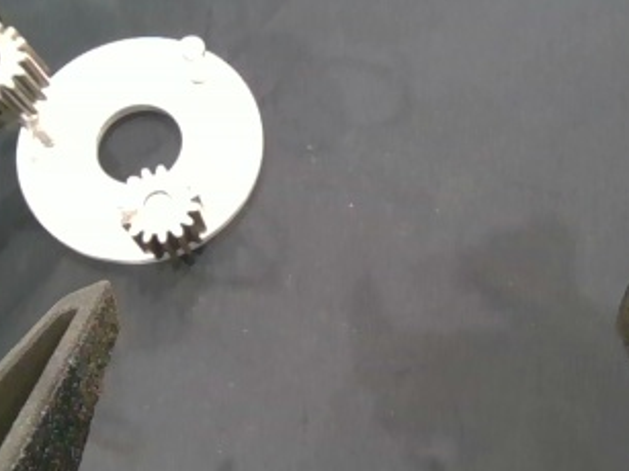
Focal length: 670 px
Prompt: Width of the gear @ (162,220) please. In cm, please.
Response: 4.8 cm.

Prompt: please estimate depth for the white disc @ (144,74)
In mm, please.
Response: 386 mm.

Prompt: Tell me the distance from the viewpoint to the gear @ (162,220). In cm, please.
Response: 33.1 cm.

